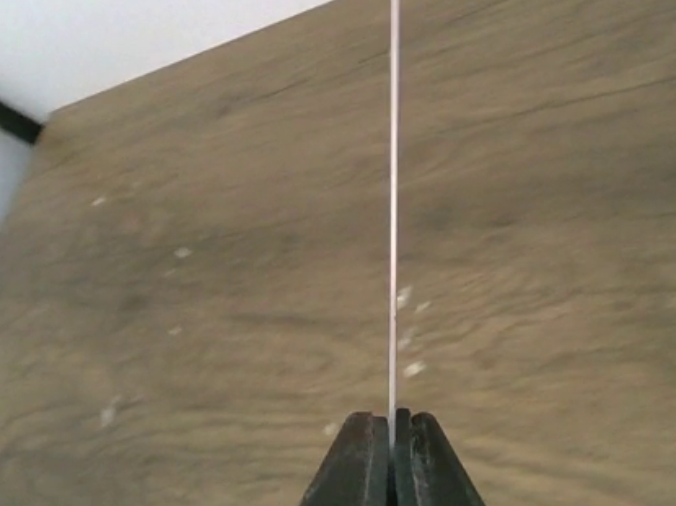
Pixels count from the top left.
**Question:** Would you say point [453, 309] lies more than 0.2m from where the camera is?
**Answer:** yes

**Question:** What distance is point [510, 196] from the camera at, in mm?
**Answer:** approx. 362mm

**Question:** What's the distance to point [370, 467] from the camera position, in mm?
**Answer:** approx. 76mm

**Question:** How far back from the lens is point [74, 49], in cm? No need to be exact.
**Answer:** approx. 73cm

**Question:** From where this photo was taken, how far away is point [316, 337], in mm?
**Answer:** approx. 412mm

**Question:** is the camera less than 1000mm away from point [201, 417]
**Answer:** yes

